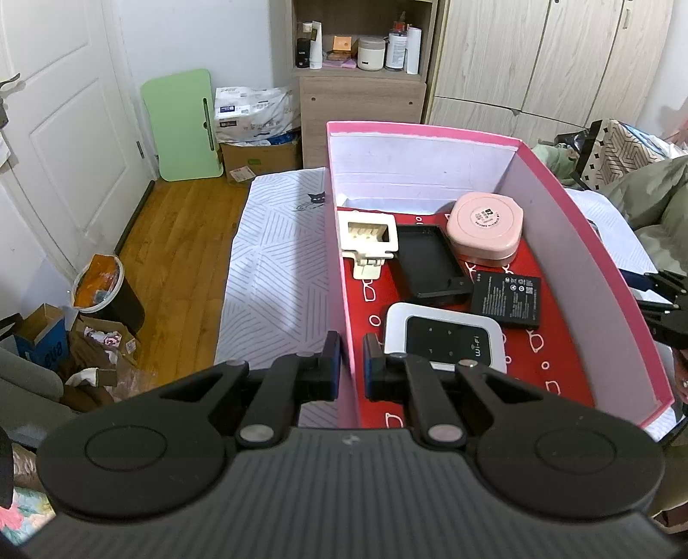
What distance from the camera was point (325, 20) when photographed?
100.3cm

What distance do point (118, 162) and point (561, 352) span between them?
5.486ft

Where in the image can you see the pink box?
[340,267]

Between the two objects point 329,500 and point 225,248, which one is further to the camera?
point 225,248

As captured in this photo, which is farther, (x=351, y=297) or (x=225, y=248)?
(x=225, y=248)

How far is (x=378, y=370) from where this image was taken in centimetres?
9.7

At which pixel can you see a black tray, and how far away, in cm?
[430,262], 28.9 cm

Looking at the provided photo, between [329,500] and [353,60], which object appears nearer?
[329,500]

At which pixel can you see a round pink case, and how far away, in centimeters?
(486, 224), 30.0 centimeters

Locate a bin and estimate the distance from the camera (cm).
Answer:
[103, 288], 84.3 cm

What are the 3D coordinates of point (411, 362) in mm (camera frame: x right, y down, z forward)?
(20, 29, 94)

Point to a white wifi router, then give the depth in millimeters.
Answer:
[447, 340], 231 millimeters

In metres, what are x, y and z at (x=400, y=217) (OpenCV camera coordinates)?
(0.058, -0.055, 0.349)

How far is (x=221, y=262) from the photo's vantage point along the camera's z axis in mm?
1223

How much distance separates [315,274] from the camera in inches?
11.93

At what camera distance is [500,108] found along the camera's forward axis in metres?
1.06

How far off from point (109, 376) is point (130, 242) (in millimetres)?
739

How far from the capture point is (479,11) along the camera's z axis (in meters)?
0.76

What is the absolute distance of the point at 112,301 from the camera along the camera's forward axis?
0.85m

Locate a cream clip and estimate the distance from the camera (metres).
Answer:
[368, 237], 0.291 metres

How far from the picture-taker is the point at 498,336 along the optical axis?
0.23m

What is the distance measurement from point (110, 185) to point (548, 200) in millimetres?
1568

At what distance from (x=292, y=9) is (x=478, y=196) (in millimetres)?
960
